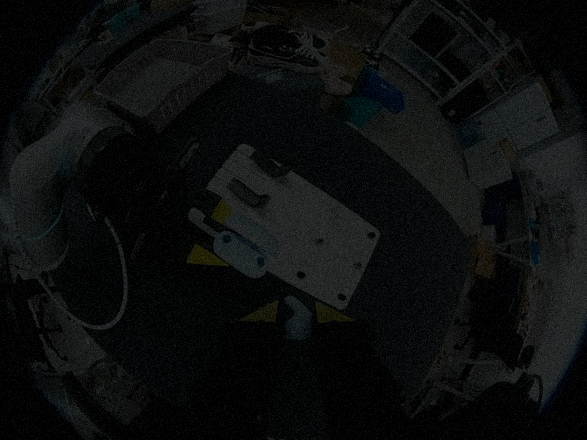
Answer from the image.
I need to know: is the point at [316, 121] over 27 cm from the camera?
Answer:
yes
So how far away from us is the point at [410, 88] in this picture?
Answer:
169.4 cm
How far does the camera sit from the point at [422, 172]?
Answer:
142.9 cm
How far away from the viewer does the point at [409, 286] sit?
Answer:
34.9 cm
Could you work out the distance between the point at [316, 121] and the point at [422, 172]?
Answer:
155.7 cm
